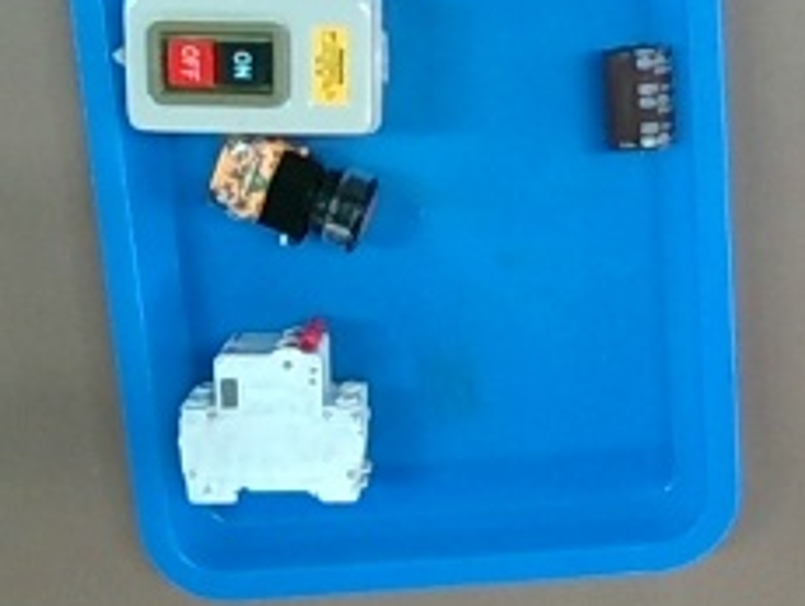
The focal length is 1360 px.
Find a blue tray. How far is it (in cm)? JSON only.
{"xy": [533, 295], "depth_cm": 60.8}
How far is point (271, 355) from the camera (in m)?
0.58
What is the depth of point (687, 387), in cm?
60.5
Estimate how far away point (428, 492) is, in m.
0.62
